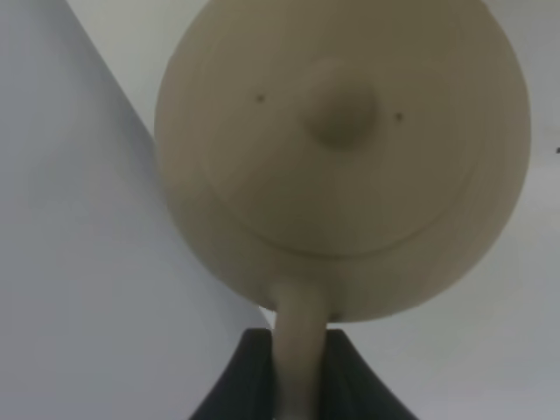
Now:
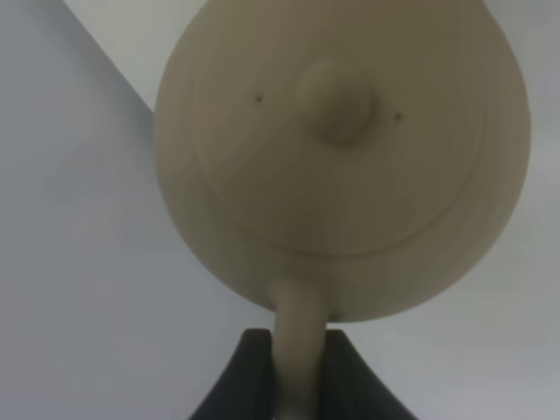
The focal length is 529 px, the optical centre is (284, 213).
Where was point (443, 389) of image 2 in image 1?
hidden
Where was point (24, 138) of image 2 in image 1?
out of view
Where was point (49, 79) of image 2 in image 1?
[23, 49]
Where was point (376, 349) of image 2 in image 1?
hidden
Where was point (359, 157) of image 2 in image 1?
[351, 159]
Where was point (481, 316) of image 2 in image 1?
[430, 337]
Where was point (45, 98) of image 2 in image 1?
[16, 68]
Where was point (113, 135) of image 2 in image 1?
[82, 115]
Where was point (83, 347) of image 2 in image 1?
[23, 331]
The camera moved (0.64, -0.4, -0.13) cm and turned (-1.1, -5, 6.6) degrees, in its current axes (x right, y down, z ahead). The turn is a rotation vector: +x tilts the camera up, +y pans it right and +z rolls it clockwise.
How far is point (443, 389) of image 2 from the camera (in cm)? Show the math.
Same point in image 1: hidden, so can't triangulate
Estimated depth ~ 35.8 cm
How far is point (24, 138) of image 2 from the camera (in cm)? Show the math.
Same point in image 1: out of view, so can't triangulate
Estimated depth ~ 28.2 cm
